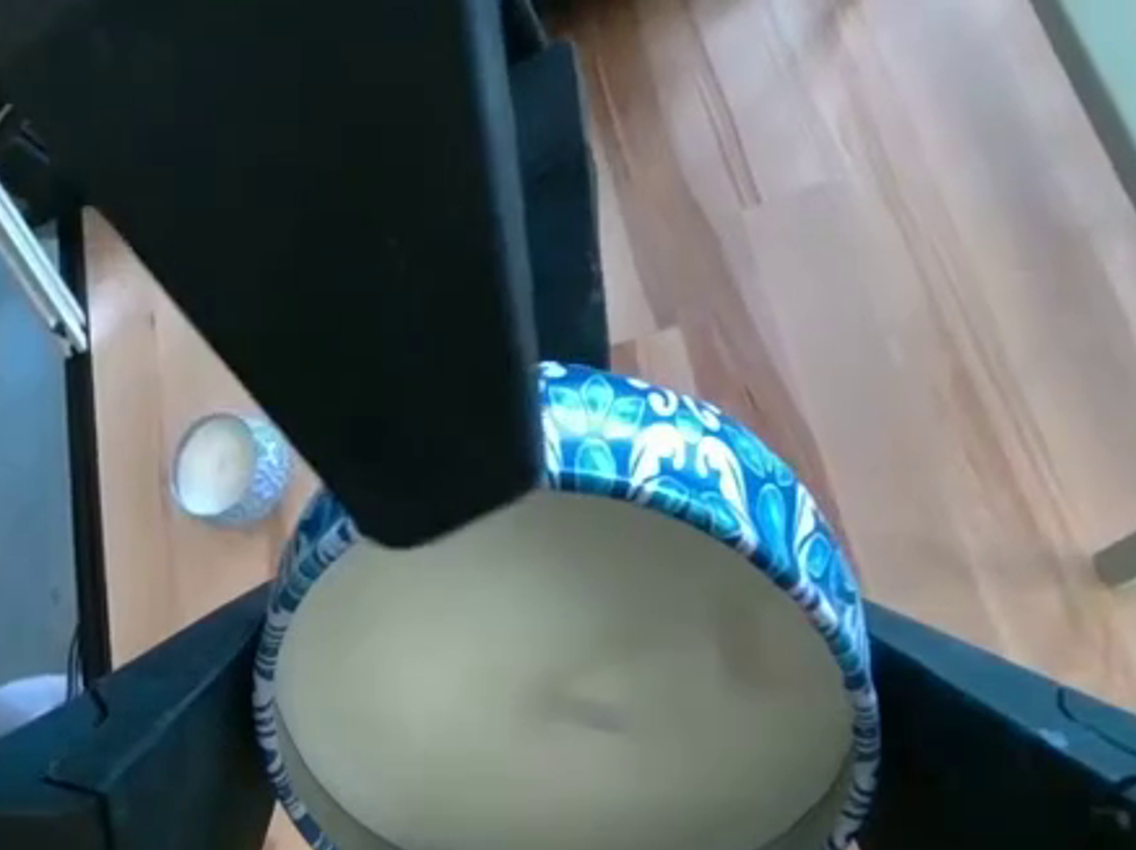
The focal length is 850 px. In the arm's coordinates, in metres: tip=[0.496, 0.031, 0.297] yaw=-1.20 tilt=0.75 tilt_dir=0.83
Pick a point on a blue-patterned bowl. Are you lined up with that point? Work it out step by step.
Blue-patterned bowl: at (573, 648)
Where the gripper would land if it went straight down: (563, 613)
Gap right in the image ≈ 0.002 m
Gap up in the image ≈ -0.005 m
Image right, in the arm's axes = (cos(yaw), sin(yaw)) = (cos(-1.20), sin(-1.20)) = (0.362, -0.932)
Image up, in the arm's axes = (-sin(yaw), cos(yaw)) = (0.932, 0.362)
Move = gap right × image right + gap up × image up = 0.002 × (0.362, -0.932) + (-0.005) × (0.932, 0.362) = (-0.004, -0.004) m
Goal = tip + move = (0.496, 0.031) + (-0.004, -0.004) = (0.492, 0.027) m
Distance to move = √((-0.004)² + (-0.004)²) = 0.006 m
Lined up (within 0.02 m)? 0.006 < 0.02, so yes
